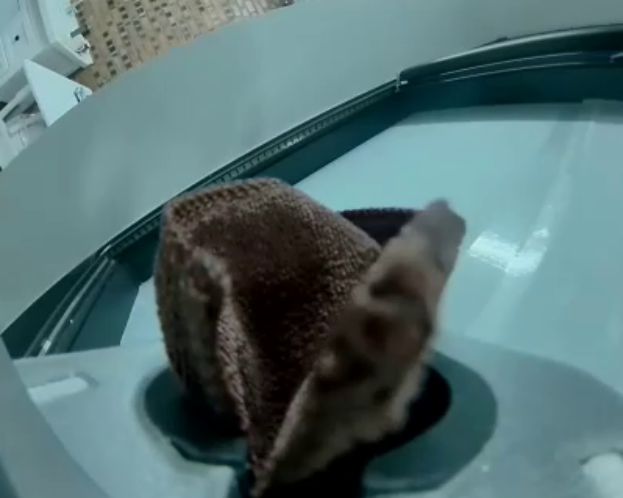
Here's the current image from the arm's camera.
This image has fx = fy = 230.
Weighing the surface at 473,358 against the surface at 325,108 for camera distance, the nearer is the surface at 473,358.
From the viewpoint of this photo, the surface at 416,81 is 17.1 inches away.
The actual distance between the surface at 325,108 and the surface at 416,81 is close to 9.1 inches.
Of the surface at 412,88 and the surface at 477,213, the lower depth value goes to the surface at 477,213.
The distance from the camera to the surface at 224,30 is 14.0 inches.
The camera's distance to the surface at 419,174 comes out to 11.0 inches.
